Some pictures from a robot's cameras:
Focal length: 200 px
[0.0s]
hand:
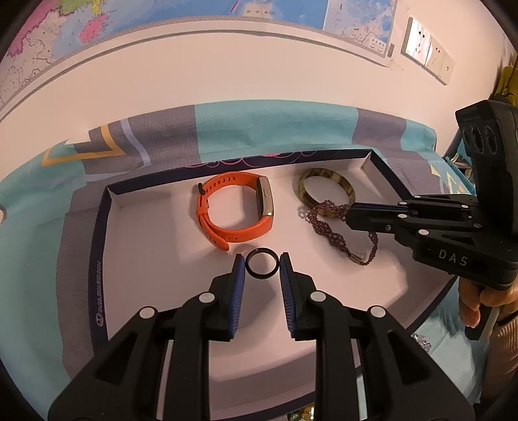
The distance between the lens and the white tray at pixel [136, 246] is five inches.
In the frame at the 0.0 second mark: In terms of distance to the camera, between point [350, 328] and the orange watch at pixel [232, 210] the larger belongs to the orange watch at pixel [232, 210].
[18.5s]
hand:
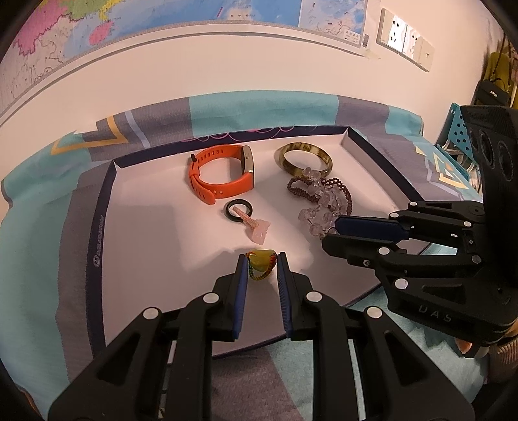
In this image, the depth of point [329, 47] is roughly nine inches.
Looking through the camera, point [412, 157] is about eleven inches away.
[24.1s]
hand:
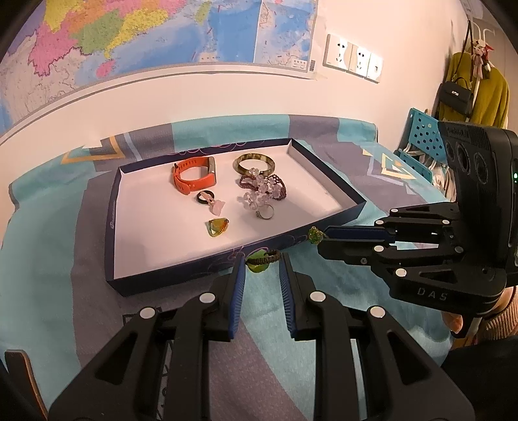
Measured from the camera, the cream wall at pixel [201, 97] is twelve inches away.
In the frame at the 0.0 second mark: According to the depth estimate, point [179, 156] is nine inches from the camera.
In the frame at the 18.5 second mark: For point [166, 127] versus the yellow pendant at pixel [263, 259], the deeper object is point [166, 127].
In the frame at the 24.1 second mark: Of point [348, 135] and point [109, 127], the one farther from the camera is point [348, 135].
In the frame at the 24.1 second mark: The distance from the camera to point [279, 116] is sixteen inches.
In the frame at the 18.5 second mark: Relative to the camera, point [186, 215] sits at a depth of six inches.
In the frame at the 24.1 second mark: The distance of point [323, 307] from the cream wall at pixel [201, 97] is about fifteen inches.
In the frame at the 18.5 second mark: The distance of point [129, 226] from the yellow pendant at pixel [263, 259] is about five inches.
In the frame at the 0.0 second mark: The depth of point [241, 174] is seven inches.
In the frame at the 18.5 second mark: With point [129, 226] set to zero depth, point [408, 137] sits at eight inches.
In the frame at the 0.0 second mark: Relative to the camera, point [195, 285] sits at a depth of five inches.
